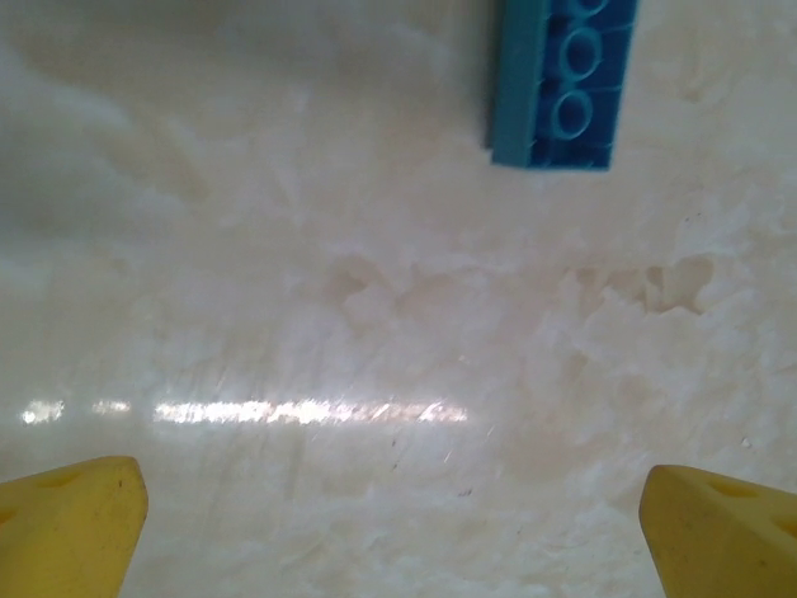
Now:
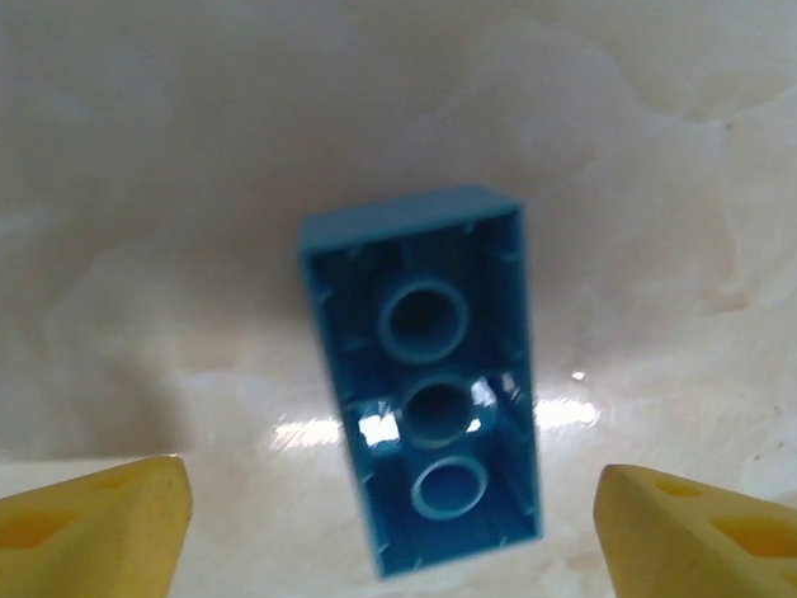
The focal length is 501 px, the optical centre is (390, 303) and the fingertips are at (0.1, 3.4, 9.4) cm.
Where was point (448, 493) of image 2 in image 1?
[567, 125]
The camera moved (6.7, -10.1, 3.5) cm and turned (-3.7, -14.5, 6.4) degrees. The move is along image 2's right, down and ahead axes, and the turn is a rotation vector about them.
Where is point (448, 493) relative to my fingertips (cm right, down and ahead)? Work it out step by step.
In image 1: (567, 125)
Lens distortion: small
Without the rotation = (567, 125) rotated by (3.7, 14.5, -6.4) degrees = (707, 31)
Shift in y = 31 − 493 = -462 px
Pixels from centre = 31 − 303 = -272 px
Depth = (focal length × move down − pixels from centre × move ahead) / shift = (501 × (-10.1) − (-272) × 3.5) / (-462) = (-5060.1 − (-952)) / (-462) = -4108.1 / (-462) = 8.9 cm
Right of the camera = (x − centre x) × depth / focal length = (448 − 390) × 8.9 / 501 = 1.0 cm
Down from the camera = (y − centre y) × depth / focal length = (493 − 303) × 8.9 / 501 = 3.4 cm
Offset = (right, down, depth) − fingertips = (1.0, 3.4, 8.9) − (0.1, 3.4, 9.4) = (0.9, 0.0, -0.5) cm
Between the fingers? yes
